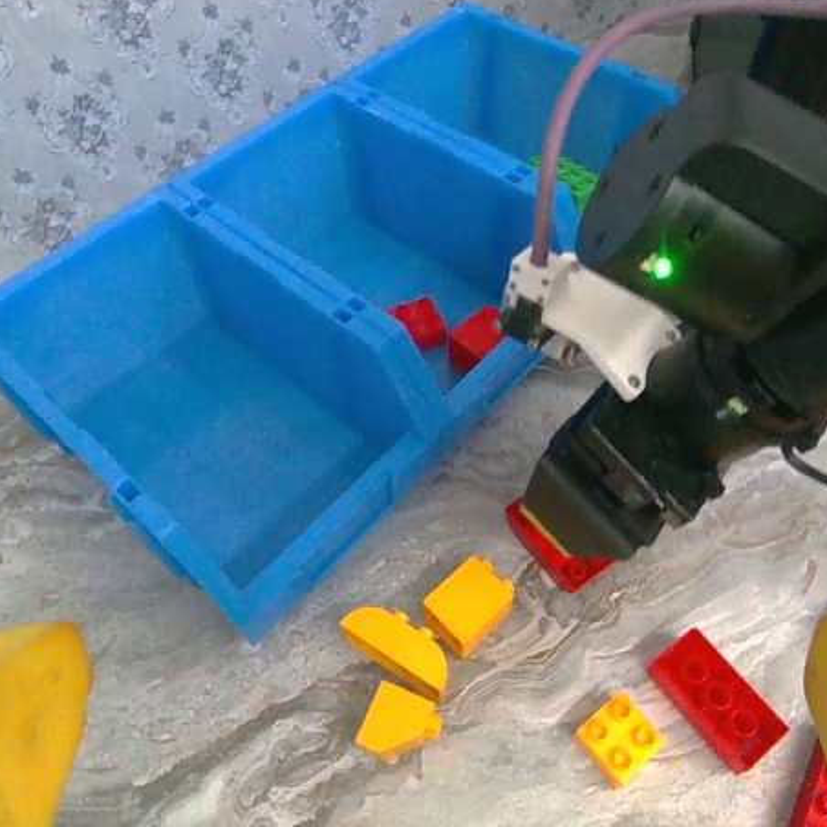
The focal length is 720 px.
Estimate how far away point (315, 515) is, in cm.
44.6
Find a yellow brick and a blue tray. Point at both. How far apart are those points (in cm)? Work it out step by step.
Yellow brick: pixel (617, 736), depth ≈ 35.5 cm
Blue tray: pixel (211, 346), depth ≈ 52.2 cm
Offset in the image plane ≈ 32.5 cm
Depth offset = 52.2 − 35.5 = 16.7 cm
Straight-line distance = √(offset in the image plane² + depth offset²) = √(32.5² + 16.7²) = 36.5 cm
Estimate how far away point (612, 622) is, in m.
0.406
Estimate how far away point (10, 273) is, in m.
0.566
